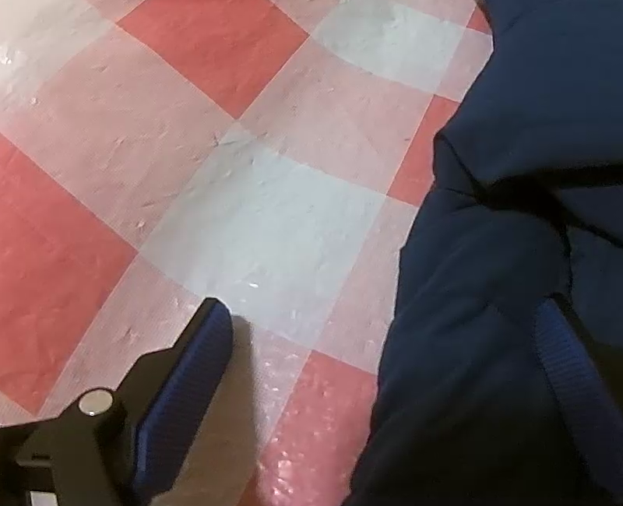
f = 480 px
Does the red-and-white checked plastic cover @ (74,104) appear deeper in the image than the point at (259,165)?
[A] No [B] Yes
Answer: A
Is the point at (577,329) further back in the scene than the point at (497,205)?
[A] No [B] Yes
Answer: A
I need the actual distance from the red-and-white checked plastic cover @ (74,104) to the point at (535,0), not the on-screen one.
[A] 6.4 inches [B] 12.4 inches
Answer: A
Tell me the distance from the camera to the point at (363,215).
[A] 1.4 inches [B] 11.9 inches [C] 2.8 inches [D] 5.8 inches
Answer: D
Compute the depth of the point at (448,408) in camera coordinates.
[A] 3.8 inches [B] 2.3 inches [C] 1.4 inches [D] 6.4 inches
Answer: A
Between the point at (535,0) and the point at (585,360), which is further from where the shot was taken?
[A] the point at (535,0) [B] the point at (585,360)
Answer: A
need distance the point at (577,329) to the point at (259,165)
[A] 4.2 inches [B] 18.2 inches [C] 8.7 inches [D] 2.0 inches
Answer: A
